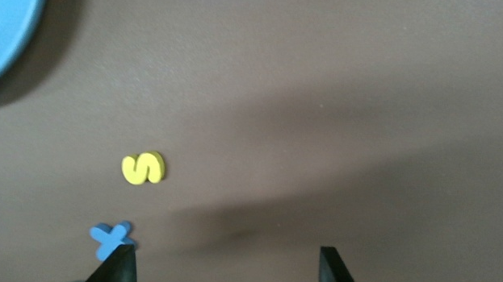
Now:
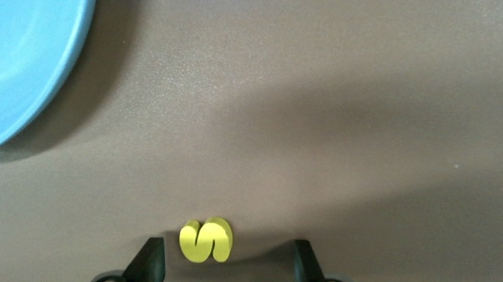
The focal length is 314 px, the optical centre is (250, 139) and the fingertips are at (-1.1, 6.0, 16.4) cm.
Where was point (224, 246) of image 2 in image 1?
[157, 171]
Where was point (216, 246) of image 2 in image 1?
[151, 171]
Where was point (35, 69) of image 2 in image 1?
out of view
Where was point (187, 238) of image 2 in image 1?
[128, 166]
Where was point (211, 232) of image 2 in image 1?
[146, 160]
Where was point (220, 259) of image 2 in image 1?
[154, 180]
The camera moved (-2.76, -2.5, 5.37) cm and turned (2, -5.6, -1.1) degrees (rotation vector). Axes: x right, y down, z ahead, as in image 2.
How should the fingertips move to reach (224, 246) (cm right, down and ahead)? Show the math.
In image 1: (157, 171)
Lens distortion: small
Corrected for the turn = (157, 171) rotated by (-2, 5.6, 1.1) degrees = (189, 180)
Parallax in y = 180 - 246 = -66 px
Pixels from centre = 180 - 139 = 41 px
Depth = (focal length · move down - pixels from centre · move ahead) / parallax = (314 · (-2.5) - 41 · 5.37) / (-66) = (-785 - 220.17) / (-66) = -1005.17 / (-66) = 15.2 cm
Right of the camera = (x - centre x) · depth / focal length = (224 - 250) · 15.2 / 314 = -1.3 cm
Down from the camera = (y - centre y) · depth / focal length = (246 - 139) · 15.2 / 314 = 5.2 cm
From the fingertips = (right, down, depth) - fingertips = (-1.3, 5.2, 15.2) - (-1.1, 6.0, 16.4) = (-0.2, -0.8, -1.2) cm
Between the fingers? yes
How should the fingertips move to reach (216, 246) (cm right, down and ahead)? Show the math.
In image 1: (151, 171)
Lens distortion: small
Corrected for the turn = (151, 171) rotated by (-2, 5.6, 1.1) degrees = (183, 180)
Parallax in y = 180 - 246 = -66 px
Pixels from centre = 180 - 139 = 41 px
Depth = (focal length · move down - pixels from centre · move ahead) / parallax = (314 · (-2.5) - 41 · 5.37) / (-66) = (-785 - 220.17) / (-66) = -1005.17 / (-66) = 15.2 cm
Right of the camera = (x - centre x) · depth / focal length = (216 - 250) · 15.2 / 314 = -1.6 cm
Down from the camera = (y - centre y) · depth / focal length = (246 - 139) · 15.2 / 314 = 5.2 cm
From the fingertips = (right, down, depth) - fingertips = (-1.6, 5.2, 15.2) - (-1.1, 6.0, 16.4) = (-0.5, -0.8, -1.2) cm
Between the fingers? yes
